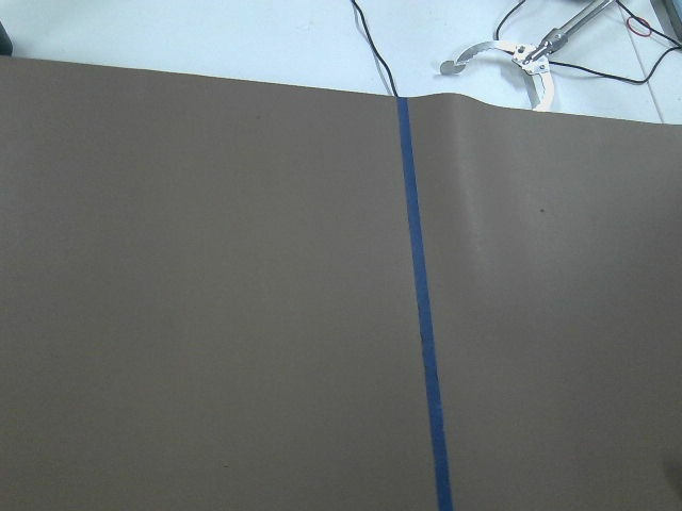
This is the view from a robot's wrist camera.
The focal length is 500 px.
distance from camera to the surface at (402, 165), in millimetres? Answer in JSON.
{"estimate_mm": 437}
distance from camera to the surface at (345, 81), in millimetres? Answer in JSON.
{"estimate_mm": 616}
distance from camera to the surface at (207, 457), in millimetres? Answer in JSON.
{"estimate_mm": 317}
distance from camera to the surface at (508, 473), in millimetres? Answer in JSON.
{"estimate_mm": 343}
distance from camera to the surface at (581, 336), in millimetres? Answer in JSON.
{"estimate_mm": 397}
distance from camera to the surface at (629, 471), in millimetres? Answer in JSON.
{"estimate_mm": 358}
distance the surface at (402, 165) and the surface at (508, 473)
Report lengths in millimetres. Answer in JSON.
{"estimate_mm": 257}
